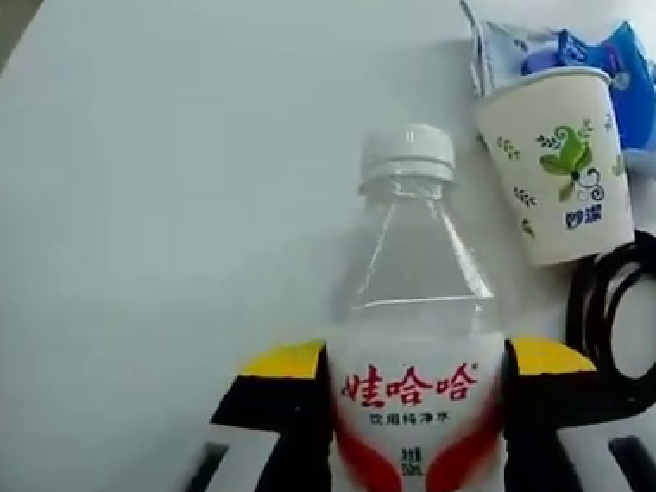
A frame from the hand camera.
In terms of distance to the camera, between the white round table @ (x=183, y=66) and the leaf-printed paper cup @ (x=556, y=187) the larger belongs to the white round table.
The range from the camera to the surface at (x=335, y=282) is 16.5 centimeters.
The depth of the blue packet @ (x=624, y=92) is 16.9 centimeters.
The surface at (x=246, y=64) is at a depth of 20.6 centimeters.
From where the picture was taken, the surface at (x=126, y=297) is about 16.2 centimeters away.
